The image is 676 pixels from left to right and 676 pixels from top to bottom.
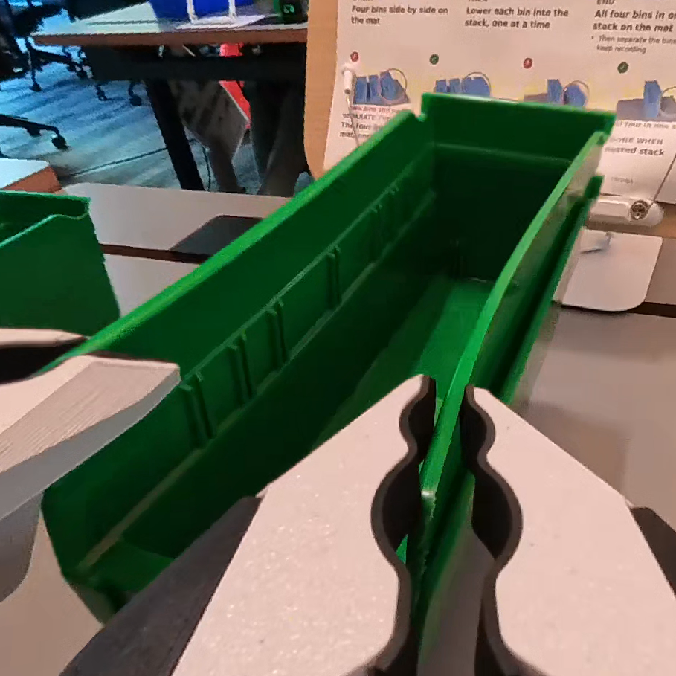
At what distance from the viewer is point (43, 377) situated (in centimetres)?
14.9

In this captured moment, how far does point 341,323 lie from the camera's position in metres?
0.28

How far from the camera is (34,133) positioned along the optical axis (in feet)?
13.48

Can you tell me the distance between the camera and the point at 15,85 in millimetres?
5547

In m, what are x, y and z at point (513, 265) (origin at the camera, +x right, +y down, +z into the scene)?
(0.056, -0.020, 0.183)

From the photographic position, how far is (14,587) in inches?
6.25

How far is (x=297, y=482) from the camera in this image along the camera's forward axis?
0.321 feet

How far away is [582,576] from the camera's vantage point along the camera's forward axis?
7.2 cm

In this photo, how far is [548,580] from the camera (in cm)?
7.2

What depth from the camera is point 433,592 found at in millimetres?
144
